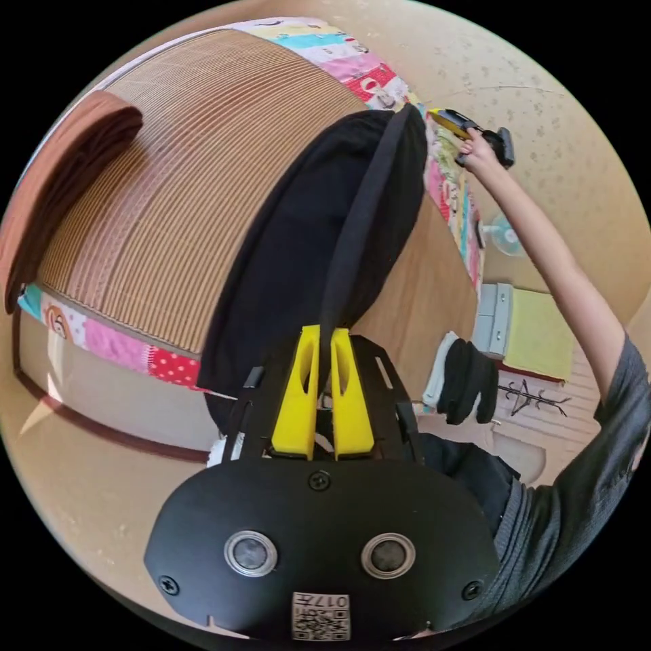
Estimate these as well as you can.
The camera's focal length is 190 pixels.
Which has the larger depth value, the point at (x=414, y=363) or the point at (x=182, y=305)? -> point at (x=414, y=363)
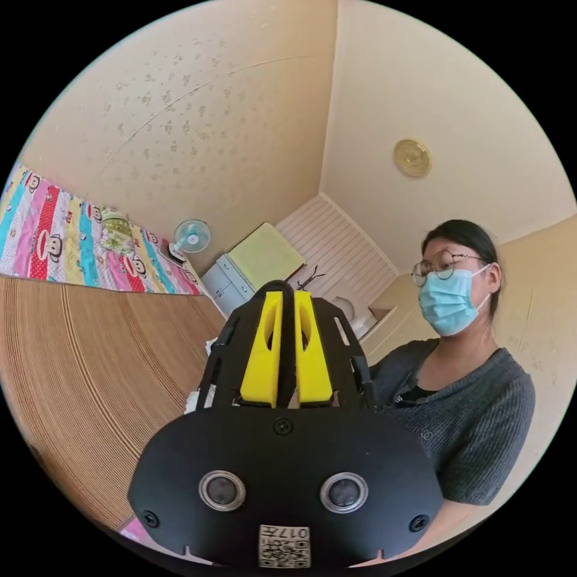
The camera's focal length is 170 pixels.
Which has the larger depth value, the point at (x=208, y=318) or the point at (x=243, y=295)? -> point at (x=243, y=295)
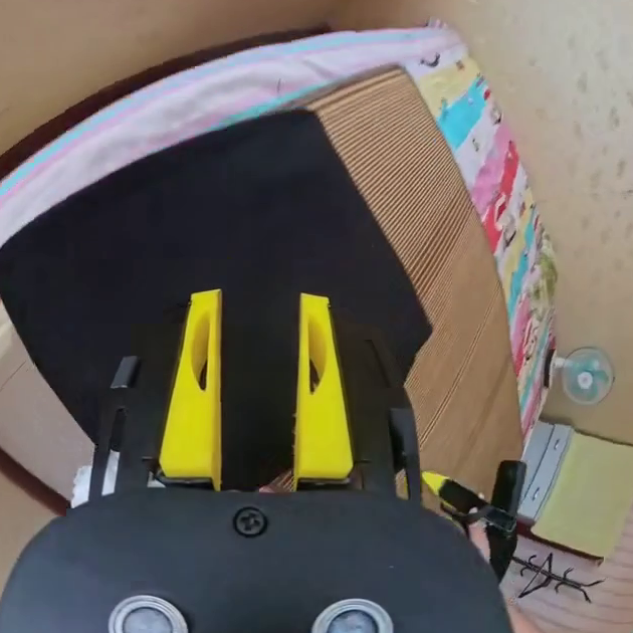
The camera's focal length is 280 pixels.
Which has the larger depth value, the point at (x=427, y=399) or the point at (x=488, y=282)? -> point at (x=488, y=282)
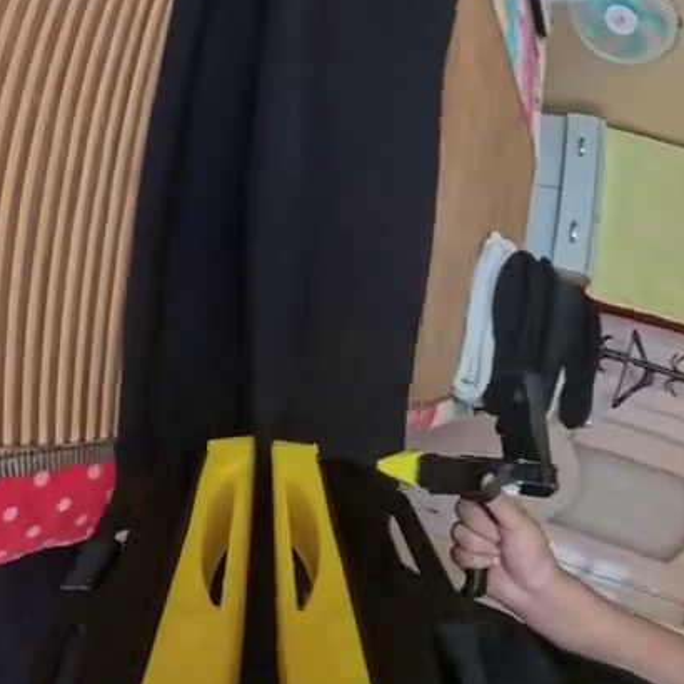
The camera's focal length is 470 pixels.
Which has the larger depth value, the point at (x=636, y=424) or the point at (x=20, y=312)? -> point at (x=636, y=424)
